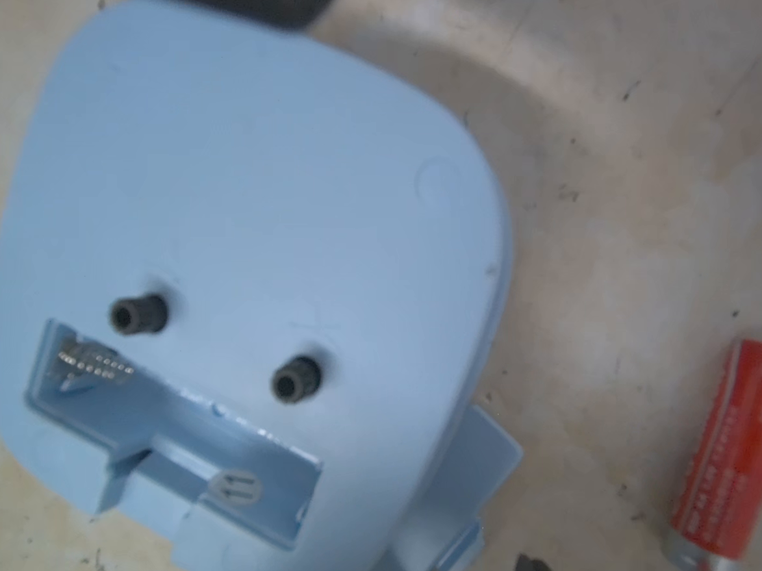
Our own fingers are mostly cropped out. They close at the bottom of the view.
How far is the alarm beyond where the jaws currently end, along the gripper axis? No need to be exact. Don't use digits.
Nine millimetres.
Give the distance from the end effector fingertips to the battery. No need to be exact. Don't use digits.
Sixty-nine millimetres.
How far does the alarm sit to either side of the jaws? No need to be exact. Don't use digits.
Thirty millimetres left.
